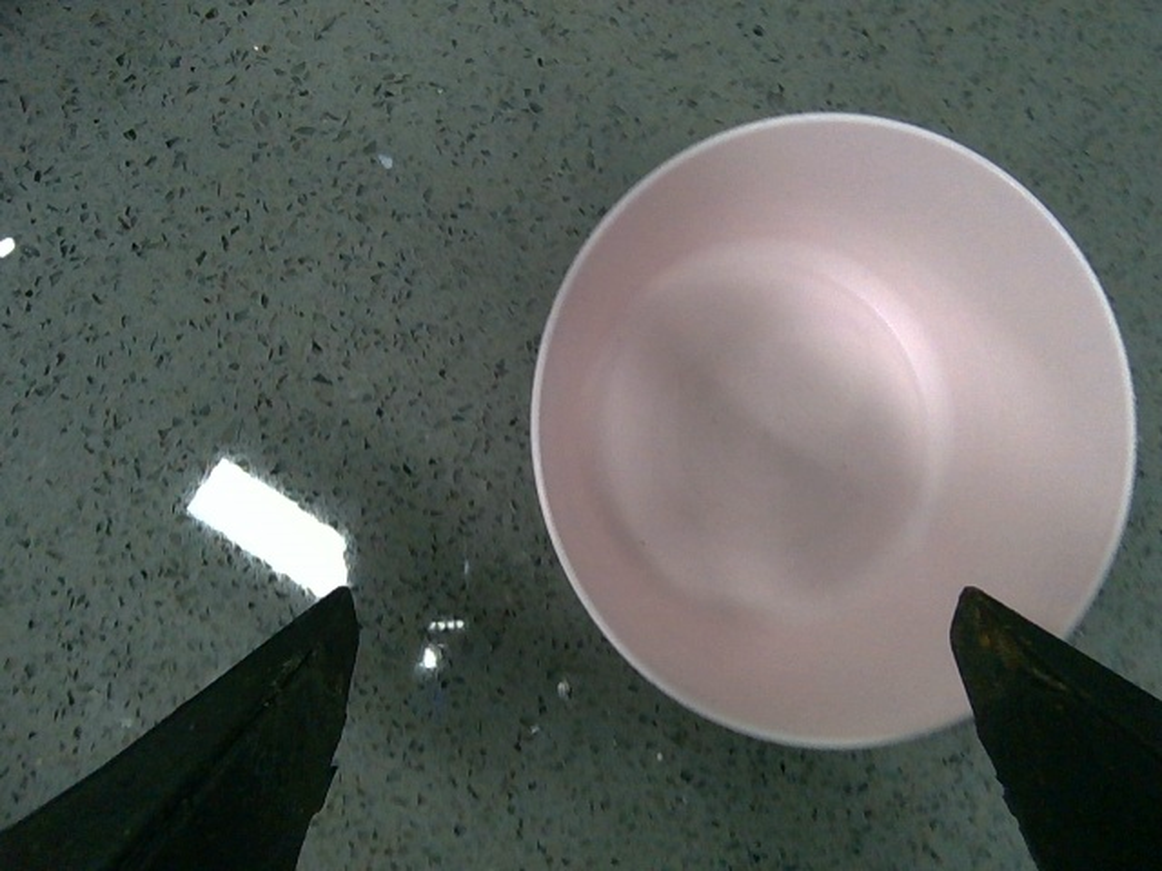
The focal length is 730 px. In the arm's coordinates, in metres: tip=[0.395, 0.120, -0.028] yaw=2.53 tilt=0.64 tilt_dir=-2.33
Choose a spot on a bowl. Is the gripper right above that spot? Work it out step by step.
Bowl: at (832, 394)
Going straight down, the gripper lands at: (611, 590)
Offset right in the image ≈ 0.060 m
Offset up in the image ≈ 0.043 m
Image right, in the arm's axes = (cos(yaw), sin(yaw)) = (cos(2.53), sin(2.53)) = (-0.819, 0.574)
Image up, in the arm's axes = (-sin(yaw), cos(yaw)) = (-0.574, -0.819)
Move = offset right · image right + offset up · image up = 0.060 · (-0.819, 0.574) + 0.043 · (-0.574, -0.819) = (-0.074, -0.001) m
New position = tip + move = (0.395, 0.120) + (-0.074, -0.001) = (0.321, 0.119) m
Length of the move = √((-0.074)² + (-0.001)²) = 0.074 m
Lined up (within 0.02 m)? 0.074 ≥ 0.02, so no
